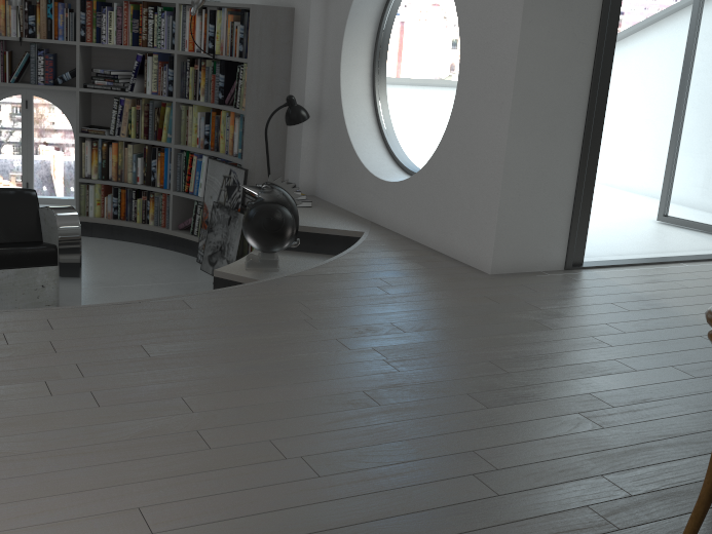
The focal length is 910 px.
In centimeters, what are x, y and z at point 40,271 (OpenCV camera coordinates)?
(-202, 3, 578)

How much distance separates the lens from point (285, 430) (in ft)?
9.43

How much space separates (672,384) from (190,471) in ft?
6.49

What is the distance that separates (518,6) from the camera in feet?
15.3

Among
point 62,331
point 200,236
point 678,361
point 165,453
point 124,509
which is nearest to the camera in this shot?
point 124,509

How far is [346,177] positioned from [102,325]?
3.03m

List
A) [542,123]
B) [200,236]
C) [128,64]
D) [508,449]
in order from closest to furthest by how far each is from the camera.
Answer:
[508,449] → [542,123] → [200,236] → [128,64]

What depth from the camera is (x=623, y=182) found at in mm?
8406

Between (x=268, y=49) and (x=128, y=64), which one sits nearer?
(x=268, y=49)

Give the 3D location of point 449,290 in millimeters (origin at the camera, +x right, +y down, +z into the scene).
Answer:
(473, 117, 4634)

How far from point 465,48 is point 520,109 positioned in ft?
1.79

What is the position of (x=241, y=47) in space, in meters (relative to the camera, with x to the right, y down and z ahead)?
(-0.86, -1.65, 6.81)

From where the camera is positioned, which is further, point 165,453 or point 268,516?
point 165,453

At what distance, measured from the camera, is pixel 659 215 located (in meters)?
6.93

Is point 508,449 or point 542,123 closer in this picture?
point 508,449

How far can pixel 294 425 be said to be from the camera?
2.92m

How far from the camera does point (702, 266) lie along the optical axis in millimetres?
5616

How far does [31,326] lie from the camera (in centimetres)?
360

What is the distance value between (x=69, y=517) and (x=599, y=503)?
1443mm

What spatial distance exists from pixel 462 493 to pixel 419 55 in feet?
100

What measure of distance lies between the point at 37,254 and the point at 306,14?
2.55 metres

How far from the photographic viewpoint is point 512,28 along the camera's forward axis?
473 centimetres

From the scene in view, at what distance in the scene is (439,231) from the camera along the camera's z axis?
5.42m
